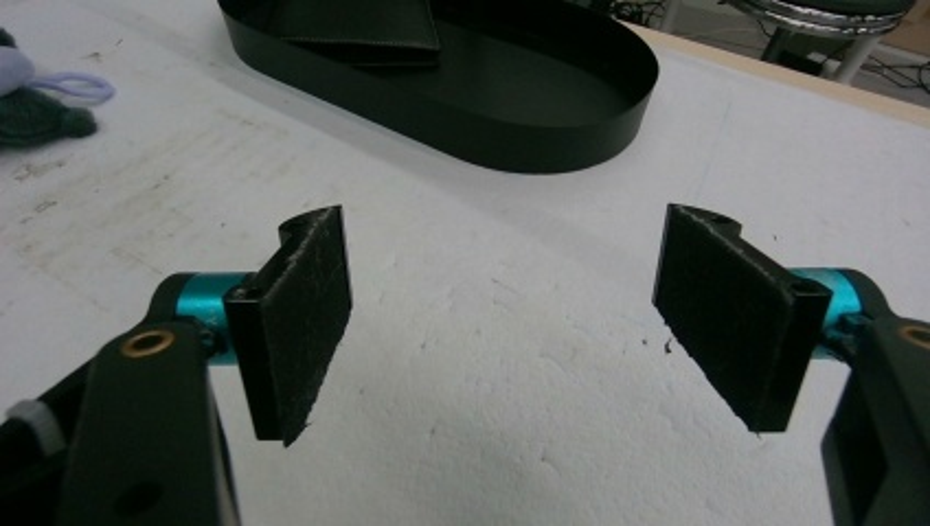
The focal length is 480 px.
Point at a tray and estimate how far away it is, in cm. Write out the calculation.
Pixel: (527, 104)
Endpoints: (295, 86), (652, 86)
Size in the image = 652 - 295 = 357 px
True size: about 21.6 cm
Depth = focal length * true size / size in the image = 480 * 21.6 / 357 = 29.0 cm
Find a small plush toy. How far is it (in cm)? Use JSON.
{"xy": [40, 121], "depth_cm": 23.7}
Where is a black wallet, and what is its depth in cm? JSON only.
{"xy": [363, 31], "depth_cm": 32.4}
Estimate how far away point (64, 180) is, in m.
0.229
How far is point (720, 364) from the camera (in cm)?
9.0
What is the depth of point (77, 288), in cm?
19.0
